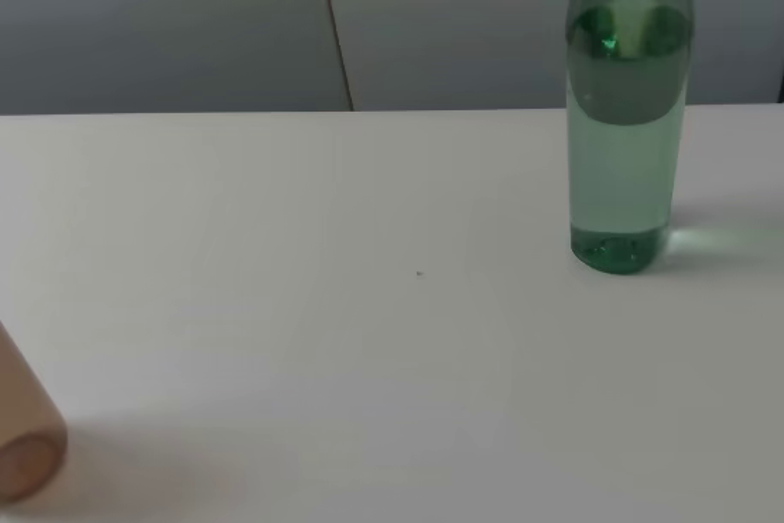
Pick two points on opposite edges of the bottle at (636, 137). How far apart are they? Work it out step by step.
Real size ≈ 5.7 cm
Opposite edges: (568, 137), (680, 137)
Size in the image = 680 - 568 = 112 px
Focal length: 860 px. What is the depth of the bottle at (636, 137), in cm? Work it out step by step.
Distance = focal length * real size / size in the image = 860 * 5.7 / 112 = 43.8 cm
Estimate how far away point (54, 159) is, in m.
0.623
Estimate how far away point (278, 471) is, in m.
0.409
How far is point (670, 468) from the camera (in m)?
0.392
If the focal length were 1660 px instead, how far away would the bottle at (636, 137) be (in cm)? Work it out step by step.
Distance = focal length * real size / size in the image = 1660 * 5.7 / 112 = 84.5 cm
